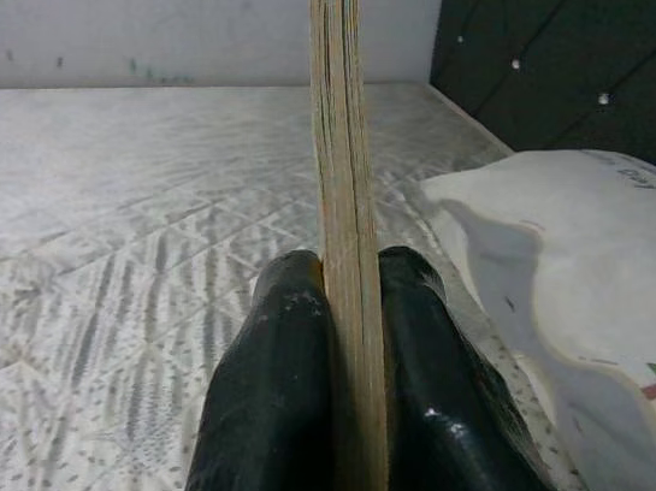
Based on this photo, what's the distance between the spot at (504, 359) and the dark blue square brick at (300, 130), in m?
I don't see any dark blue square brick in this image.
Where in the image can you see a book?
(337, 140)
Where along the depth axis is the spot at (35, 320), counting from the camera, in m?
around 0.57 m
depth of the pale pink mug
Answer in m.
I don't see any pale pink mug in this image.
